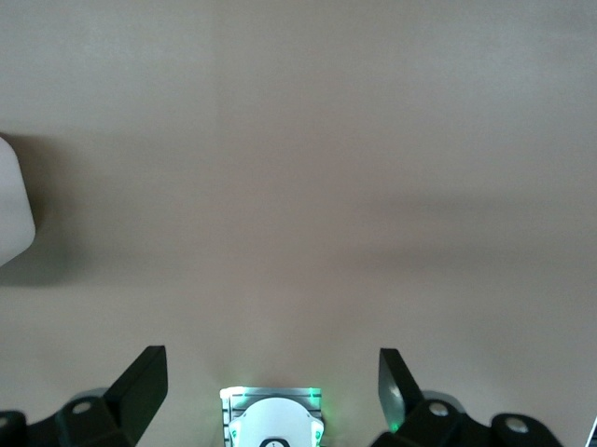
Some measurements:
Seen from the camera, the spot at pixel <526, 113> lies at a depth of 21.4 inches.
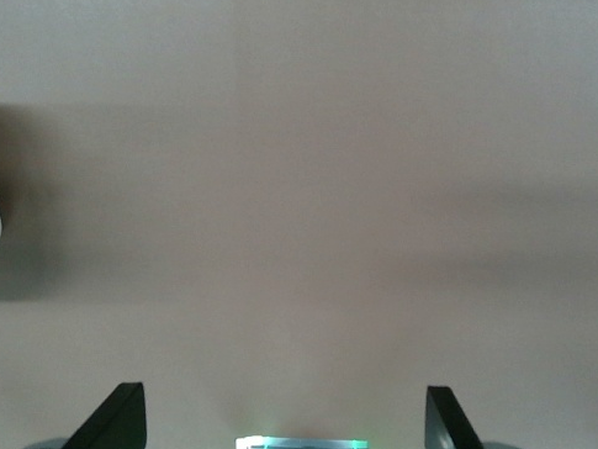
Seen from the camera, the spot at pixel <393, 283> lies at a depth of 24.2 inches.
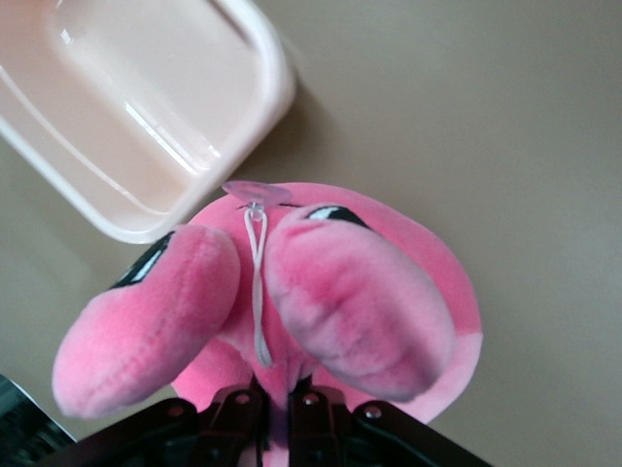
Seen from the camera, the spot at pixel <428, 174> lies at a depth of 15.9 inches.
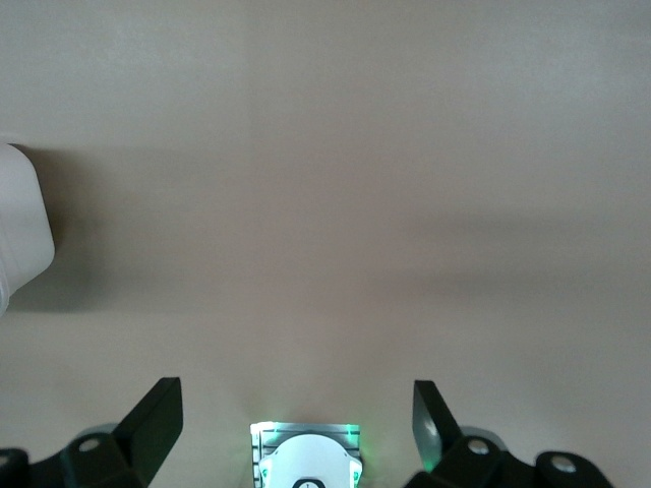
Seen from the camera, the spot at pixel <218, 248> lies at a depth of 23.5 inches.
